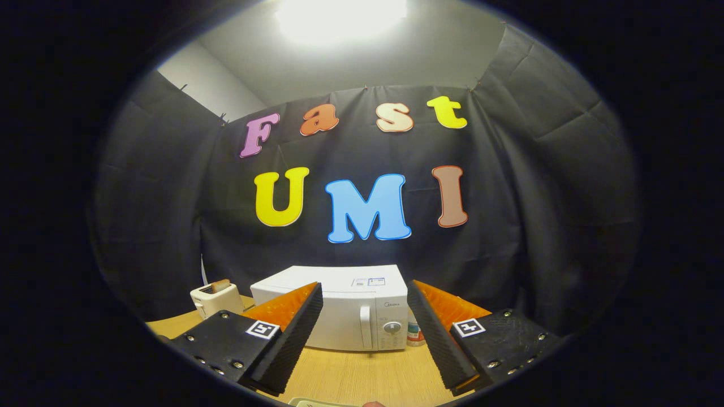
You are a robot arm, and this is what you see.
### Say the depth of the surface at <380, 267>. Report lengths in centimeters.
The depth is 57 centimeters.

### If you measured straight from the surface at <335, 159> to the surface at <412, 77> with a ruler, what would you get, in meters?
About 1.75 meters apart.

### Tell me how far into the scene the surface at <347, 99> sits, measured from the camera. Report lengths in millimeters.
870 millimeters.

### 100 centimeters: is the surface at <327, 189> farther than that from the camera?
nope

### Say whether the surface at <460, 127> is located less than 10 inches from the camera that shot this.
nope

